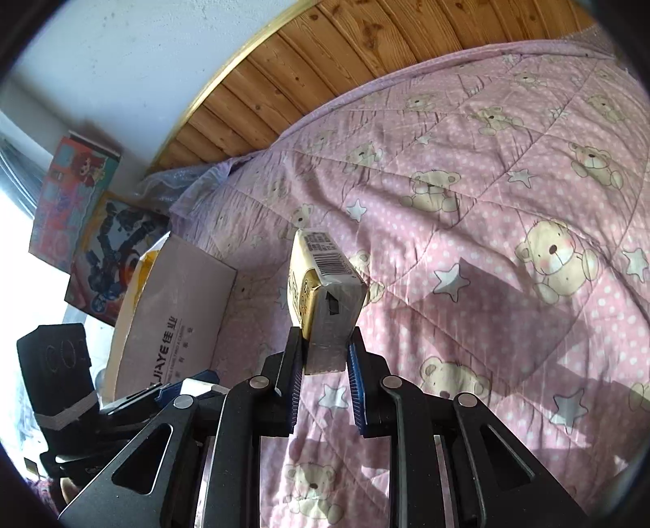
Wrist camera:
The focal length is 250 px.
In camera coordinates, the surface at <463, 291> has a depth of 15.3cm.
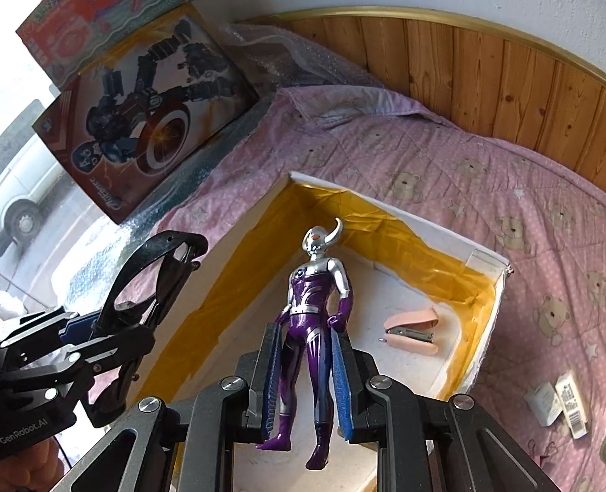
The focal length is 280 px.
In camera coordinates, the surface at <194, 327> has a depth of 25.4cm.
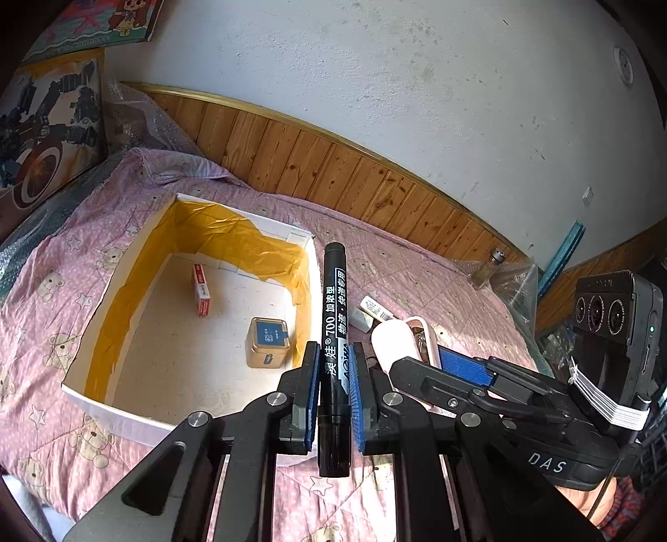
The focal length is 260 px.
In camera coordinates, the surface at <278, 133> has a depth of 58.9cm.
